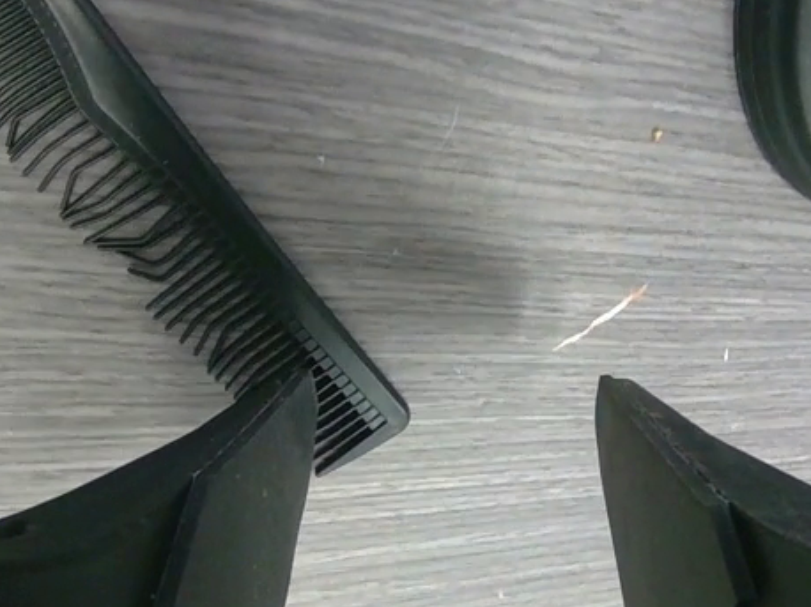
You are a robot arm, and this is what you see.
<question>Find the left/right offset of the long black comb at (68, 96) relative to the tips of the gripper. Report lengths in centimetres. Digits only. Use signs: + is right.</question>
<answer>-5.8</answer>
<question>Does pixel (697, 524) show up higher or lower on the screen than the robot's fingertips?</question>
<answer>lower</answer>
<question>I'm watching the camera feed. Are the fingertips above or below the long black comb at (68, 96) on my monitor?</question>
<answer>below</answer>
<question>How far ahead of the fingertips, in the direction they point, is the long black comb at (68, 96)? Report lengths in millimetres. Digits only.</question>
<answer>16</answer>
